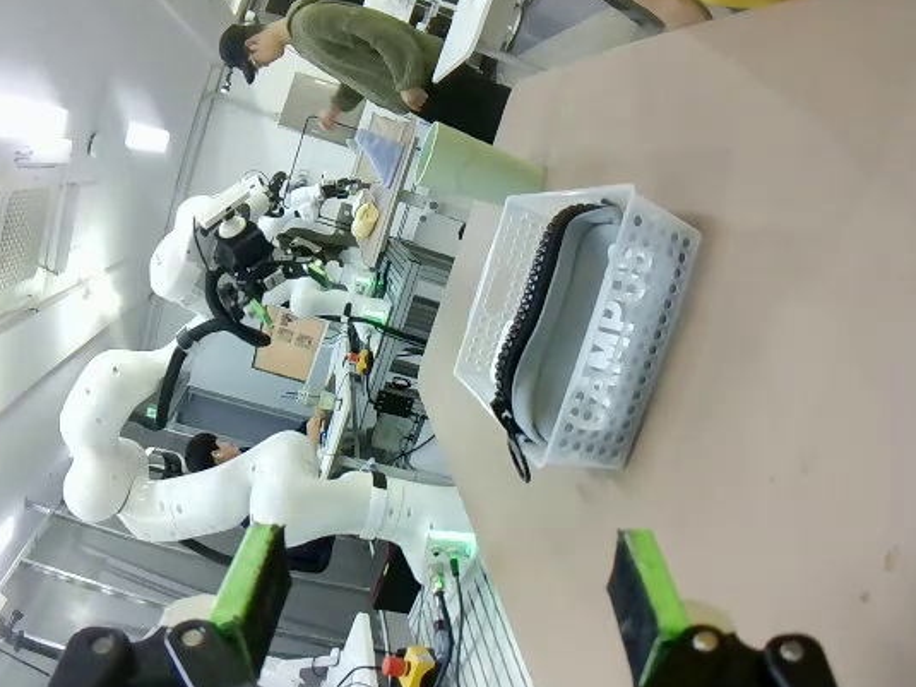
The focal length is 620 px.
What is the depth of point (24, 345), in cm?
274.0
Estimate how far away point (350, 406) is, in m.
2.27
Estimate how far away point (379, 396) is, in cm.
238.5
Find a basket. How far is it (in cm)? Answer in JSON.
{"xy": [617, 405], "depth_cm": 43.4}
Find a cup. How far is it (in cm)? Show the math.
Location: (471, 156)
Edges: (468, 199), (492, 145)
Size in pixels = sqrt((492 - 468)^2 + (199 - 145)^2) = 59 px
True size: about 7.5 cm
Depth = focal length * true size / size in pixels = 620 * 7.5 / 59 = 78.8 cm
